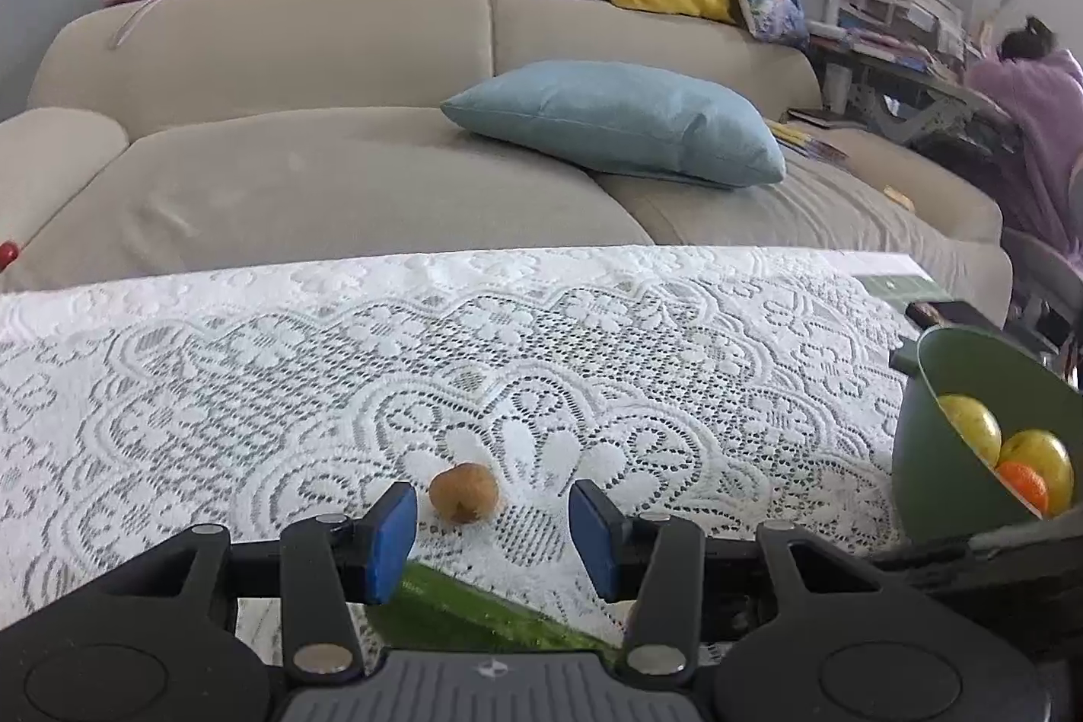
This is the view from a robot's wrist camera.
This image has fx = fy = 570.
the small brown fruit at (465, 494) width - 2.8cm.
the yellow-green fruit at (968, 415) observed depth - 22.9cm.
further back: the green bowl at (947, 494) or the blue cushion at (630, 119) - The blue cushion.
